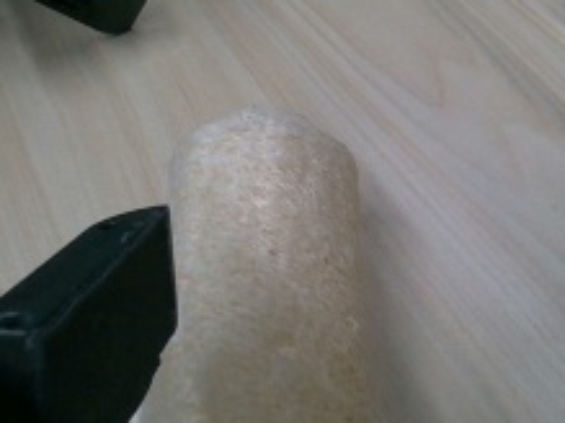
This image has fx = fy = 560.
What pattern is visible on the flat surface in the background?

A streaked wood grain

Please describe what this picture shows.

A pale beige, speckled, cylindrical object lies on a light wood-grain surface, with black gripper parts visible at the left and top of the view.

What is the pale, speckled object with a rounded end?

It appears to be a roll-shaped item, though its exact identity is unclear.

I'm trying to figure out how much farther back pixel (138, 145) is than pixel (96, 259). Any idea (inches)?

5.1 inches

